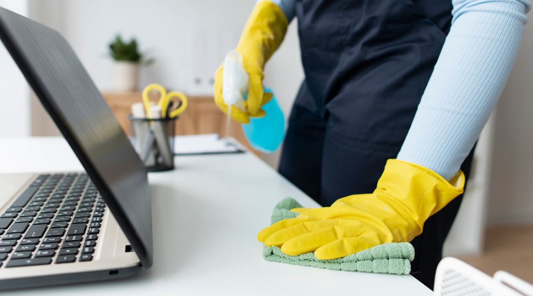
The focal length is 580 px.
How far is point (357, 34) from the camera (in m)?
0.888
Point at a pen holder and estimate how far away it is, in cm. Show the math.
Pixel: (154, 141)
Endpoints: (144, 118), (165, 170)
Apparent span = √((165 − 144)² + (170 − 118)²) = 56 px
True span ≈ 10.1 cm
Distance from the camera = focal length × true span ÷ apparent span = 580 × 10.1 ÷ 56 = 104.6 cm
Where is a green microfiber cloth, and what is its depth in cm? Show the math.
Pixel: (350, 262)
Endpoints: (266, 246), (410, 267)
Apparent span = √((410 − 266)² + (267 − 246)²) = 146 px
True span ≈ 16.2 cm
Distance from the camera = focal length × true span ÷ apparent span = 580 × 16.2 ÷ 146 = 64.4 cm
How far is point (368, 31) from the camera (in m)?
0.876
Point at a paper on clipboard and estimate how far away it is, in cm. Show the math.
Pixel: (203, 144)
Endpoints: (173, 144), (243, 151)
Apparent span = √((243 − 173)² + (151 − 144)²) = 70 px
True span ≈ 15.9 cm
Distance from the camera = focal length × true span ÷ apparent span = 580 × 15.9 ÷ 70 = 131.7 cm
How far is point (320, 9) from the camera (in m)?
0.947
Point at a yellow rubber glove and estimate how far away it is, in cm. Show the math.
Pixel: (367, 215)
Endpoints: (267, 245), (463, 180)
Apparent span = √((463 − 267)² + (245 − 180)²) = 206 px
True span ≈ 25.7 cm
Distance from the camera = focal length × true span ÷ apparent span = 580 × 25.7 ÷ 206 = 72.4 cm
